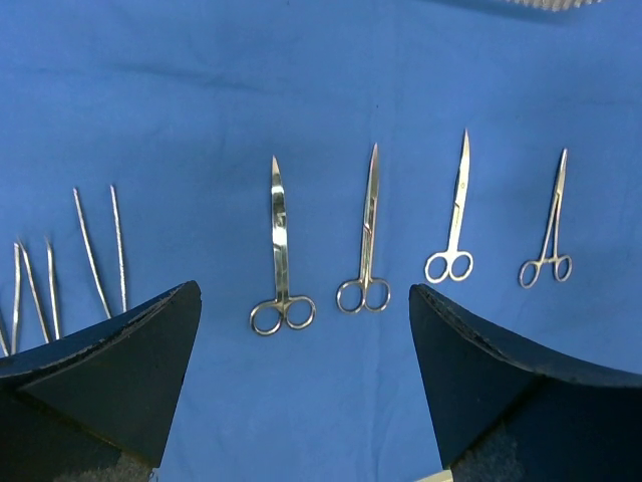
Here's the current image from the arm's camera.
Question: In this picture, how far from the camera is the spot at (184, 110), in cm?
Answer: approx. 24.7cm

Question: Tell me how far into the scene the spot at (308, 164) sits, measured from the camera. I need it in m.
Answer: approx. 0.287m

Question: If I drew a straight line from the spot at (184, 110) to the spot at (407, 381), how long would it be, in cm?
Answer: approx. 30.1cm

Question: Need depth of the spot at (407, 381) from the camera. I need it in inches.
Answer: approx. 14.8in

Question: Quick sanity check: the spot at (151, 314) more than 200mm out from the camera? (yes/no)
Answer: no

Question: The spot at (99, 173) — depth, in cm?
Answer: approx. 23.8cm

